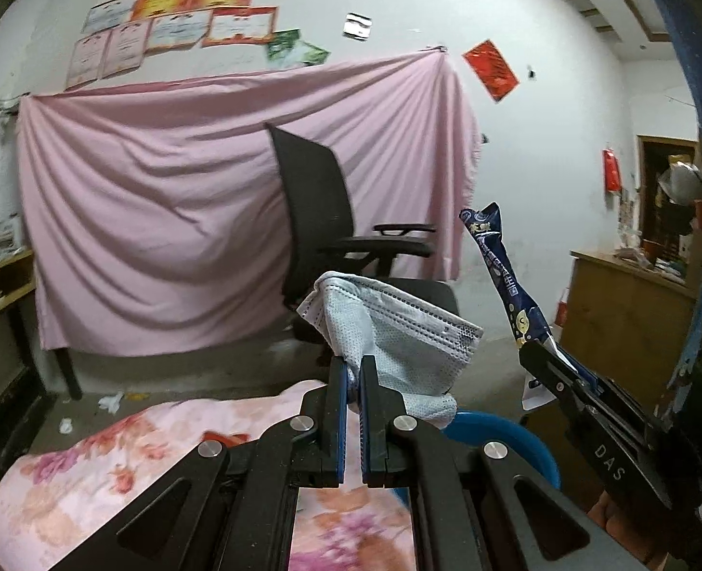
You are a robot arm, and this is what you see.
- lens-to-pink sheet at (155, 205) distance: 82.6 centimetres
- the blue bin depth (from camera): 40.5 centimetres
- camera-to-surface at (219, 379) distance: 113.4 centimetres
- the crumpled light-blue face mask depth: 14.3 centimetres
